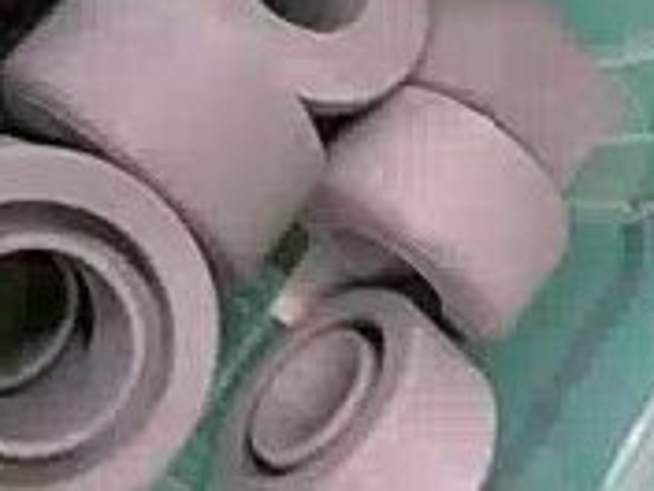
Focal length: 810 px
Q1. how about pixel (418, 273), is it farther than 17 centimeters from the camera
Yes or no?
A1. Yes.

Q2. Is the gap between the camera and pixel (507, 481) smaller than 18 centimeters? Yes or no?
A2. No.

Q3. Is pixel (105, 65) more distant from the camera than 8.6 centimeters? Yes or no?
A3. Yes.

